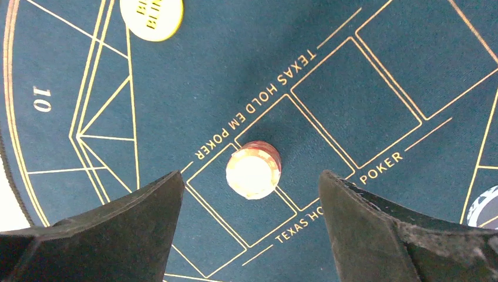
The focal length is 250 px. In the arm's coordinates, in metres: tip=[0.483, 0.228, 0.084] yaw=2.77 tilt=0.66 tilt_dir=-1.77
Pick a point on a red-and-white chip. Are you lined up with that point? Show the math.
Red-and-white chip: pixel (255, 165)
Going straight down, the gripper lands at: (258, 156)
Offset right in the image: about -0.002 m
Offset up in the image: about -0.006 m
Image right, in the arm's axes = (cos(yaw), sin(yaw)) = (cos(2.77), sin(2.77)) = (-0.932, 0.363)
Image up, in the arm's axes = (-sin(yaw), cos(yaw)) = (-0.363, -0.932)
Move = offset right * image right + offset up * image up = -0.002 * (-0.932, 0.363) + (-0.006) * (-0.363, -0.932) = (0.004, 0.005) m
New position = tip + move = (0.483, 0.228) + (0.004, 0.005) = (0.487, 0.233) m
Length of the move = sqrt(0.004^2 + 0.005^2) = 0.006 m
Lined up (within 0.02 m)? 0.006 < 0.02, so yes
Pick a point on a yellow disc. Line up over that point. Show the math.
Yellow disc: pixel (152, 17)
Going straight down, the gripper lands at: (258, 156)
Offset right in the image: about -0.087 m
Offset up in the image: about 0.106 m
Image right, in the arm's axes = (cos(yaw), sin(yaw)) = (cos(2.77), sin(2.77)) = (-0.932, 0.363)
Image up, in the arm's axes = (-sin(yaw), cos(yaw)) = (-0.363, -0.932)
Move = offset right * image right + offset up * image up = -0.087 * (-0.932, 0.363) + 0.106 * (-0.363, -0.932) = (0.043, -0.130) m
New position = tip + move = (0.483, 0.228) + (0.043, -0.130) = (0.526, 0.098) m
Length of the move = sqrt(0.043^2 + (-0.130)^2) = 0.137 m
Lined up to begin with (within 0.02 m)? 0.137 >= 0.02, so no
